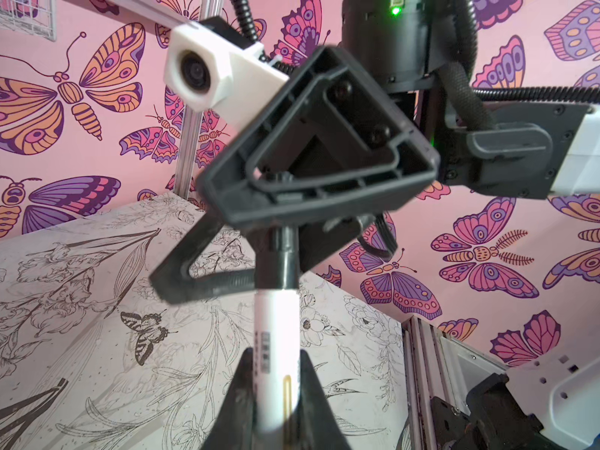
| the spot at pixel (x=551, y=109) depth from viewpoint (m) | 0.167 |
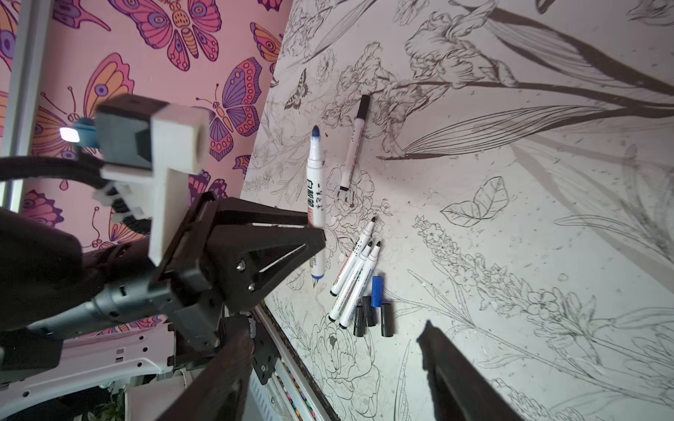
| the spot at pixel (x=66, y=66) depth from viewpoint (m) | 0.438 |
